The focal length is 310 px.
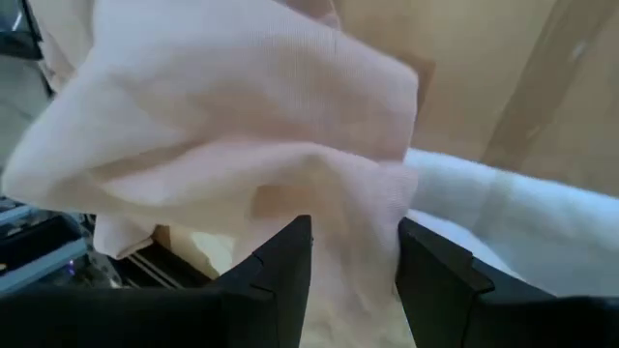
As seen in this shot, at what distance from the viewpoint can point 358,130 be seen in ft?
0.399

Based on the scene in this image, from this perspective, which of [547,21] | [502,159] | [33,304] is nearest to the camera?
[33,304]

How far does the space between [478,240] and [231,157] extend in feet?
0.324

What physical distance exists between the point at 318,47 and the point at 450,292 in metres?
0.088

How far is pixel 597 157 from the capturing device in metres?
0.106

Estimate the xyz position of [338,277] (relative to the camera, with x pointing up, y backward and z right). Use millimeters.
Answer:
(-38, -117, 10)

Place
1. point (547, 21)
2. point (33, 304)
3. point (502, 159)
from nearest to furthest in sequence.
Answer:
point (33, 304) < point (547, 21) < point (502, 159)

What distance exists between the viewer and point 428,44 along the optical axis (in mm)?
118

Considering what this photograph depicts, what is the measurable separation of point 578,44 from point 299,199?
0.105m

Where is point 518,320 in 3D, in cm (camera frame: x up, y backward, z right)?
(-2.1, -4.5, 3.0)

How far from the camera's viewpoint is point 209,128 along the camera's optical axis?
12.6cm

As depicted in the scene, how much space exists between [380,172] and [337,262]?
0.123ft

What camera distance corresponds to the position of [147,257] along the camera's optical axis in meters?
0.288

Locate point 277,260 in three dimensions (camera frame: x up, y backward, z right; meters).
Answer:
(-0.019, -0.072, -0.008)

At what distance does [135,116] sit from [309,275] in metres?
0.089

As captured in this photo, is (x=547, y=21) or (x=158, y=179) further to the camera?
(x=158, y=179)

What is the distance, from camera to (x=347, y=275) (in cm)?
11.5

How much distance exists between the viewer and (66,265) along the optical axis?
229.8 cm

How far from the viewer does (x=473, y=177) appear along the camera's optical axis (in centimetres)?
11.6

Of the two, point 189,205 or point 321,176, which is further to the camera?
point 189,205

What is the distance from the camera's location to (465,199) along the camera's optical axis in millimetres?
118

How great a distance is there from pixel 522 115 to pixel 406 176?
0.049 metres
